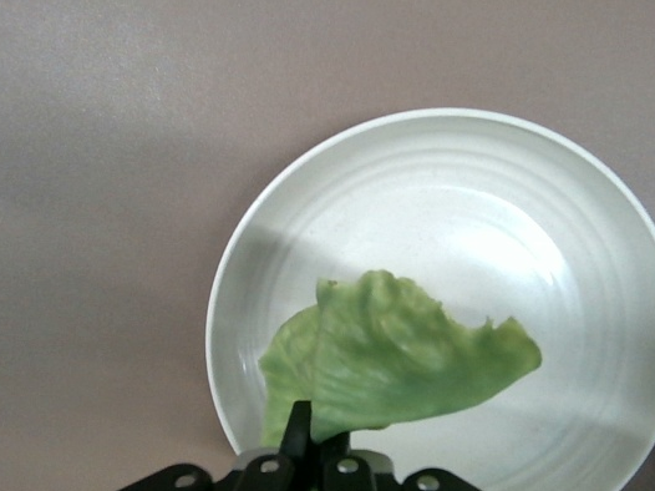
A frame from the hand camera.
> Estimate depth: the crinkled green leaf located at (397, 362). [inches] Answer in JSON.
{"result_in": 5.4}
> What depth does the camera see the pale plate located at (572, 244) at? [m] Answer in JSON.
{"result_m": 0.204}
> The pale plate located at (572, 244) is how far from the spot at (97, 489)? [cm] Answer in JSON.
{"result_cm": 26.0}
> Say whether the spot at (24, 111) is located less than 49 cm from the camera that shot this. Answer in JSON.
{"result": true}
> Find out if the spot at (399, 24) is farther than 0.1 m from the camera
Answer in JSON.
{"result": true}
